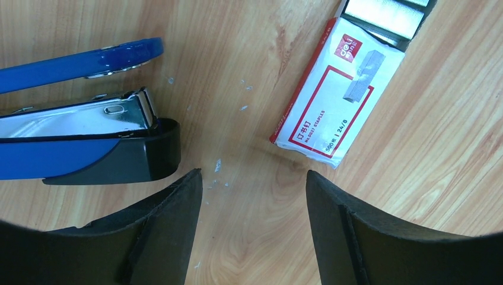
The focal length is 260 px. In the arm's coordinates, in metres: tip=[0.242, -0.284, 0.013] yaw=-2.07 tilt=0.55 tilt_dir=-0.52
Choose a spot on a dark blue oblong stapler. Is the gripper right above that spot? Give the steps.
Dark blue oblong stapler: at (95, 141)
Going straight down, the gripper lands at: (253, 171)
Offset right in the picture ≈ -0.072 m
Offset up in the picture ≈ 0.029 m
Picture right, in the arm's axes = (cos(yaw), sin(yaw)) = (cos(-2.07), sin(-2.07)) = (-0.479, -0.878)
Picture up, in the arm's axes = (-sin(yaw), cos(yaw)) = (0.878, -0.479)
Move = offset right × picture right + offset up × picture up = -0.072 × (-0.479, -0.878) + 0.029 × (0.878, -0.479) = (0.060, 0.049) m
Target = tip + move = (0.242, -0.284) + (0.060, 0.049) = (0.302, -0.235) m
Distance to move = √(0.060² + 0.049²) = 0.077 m
Lined up (within 0.02 m)? 0.077 ≥ 0.02, so no
